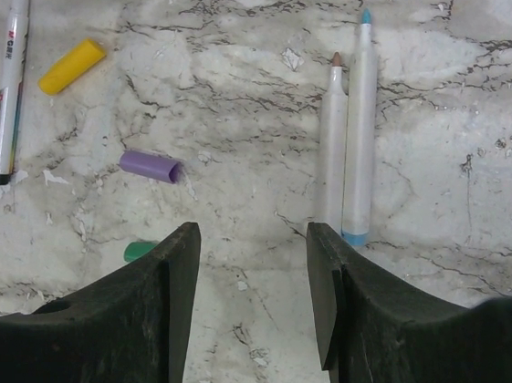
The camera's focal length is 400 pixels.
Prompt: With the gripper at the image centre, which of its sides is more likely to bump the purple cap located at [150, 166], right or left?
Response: Left

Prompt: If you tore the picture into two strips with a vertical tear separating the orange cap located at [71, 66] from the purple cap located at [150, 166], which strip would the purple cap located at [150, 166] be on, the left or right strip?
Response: Right

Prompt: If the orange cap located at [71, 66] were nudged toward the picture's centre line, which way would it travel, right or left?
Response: Right

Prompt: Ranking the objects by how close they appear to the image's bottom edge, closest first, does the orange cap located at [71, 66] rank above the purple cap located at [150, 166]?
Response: No

